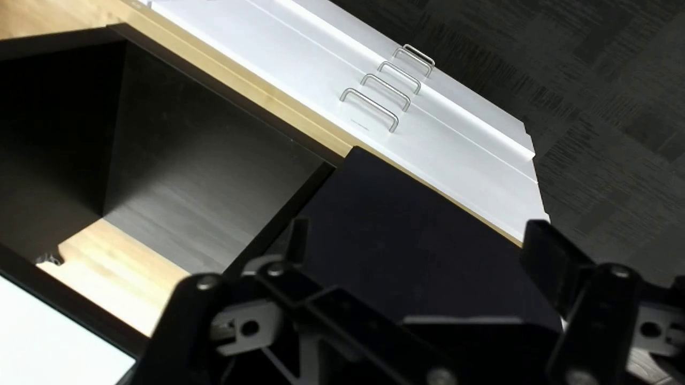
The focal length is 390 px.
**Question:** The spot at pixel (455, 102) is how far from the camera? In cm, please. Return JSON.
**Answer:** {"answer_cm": 100.3}

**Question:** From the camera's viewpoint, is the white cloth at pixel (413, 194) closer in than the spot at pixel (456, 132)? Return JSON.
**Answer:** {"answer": null}

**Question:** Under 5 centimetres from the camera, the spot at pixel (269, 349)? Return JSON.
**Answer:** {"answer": false}

